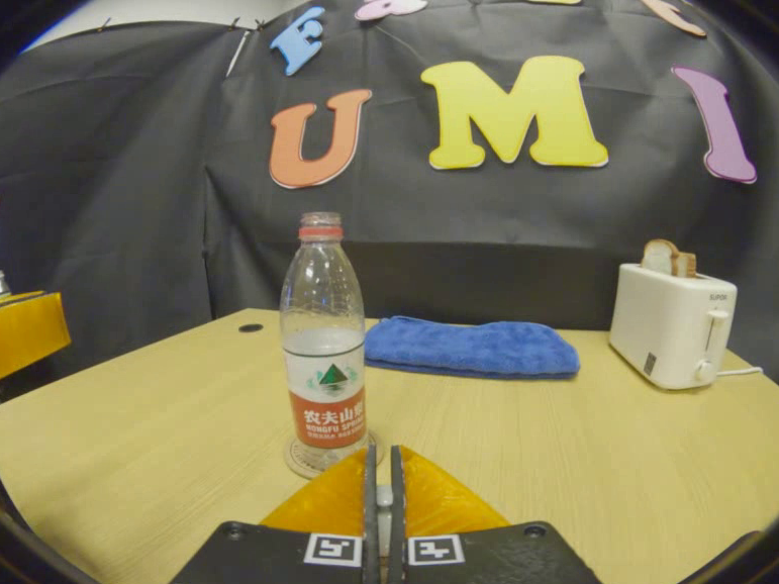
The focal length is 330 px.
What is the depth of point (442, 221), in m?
0.68
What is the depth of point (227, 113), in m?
0.86
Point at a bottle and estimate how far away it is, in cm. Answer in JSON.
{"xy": [319, 290], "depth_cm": 21.2}
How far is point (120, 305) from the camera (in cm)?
81.0
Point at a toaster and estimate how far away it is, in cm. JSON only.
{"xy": [661, 320], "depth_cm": 32.9}
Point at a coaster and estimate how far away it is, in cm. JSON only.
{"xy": [297, 462], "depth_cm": 26.6}
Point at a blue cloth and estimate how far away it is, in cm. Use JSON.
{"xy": [508, 351], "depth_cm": 47.3}
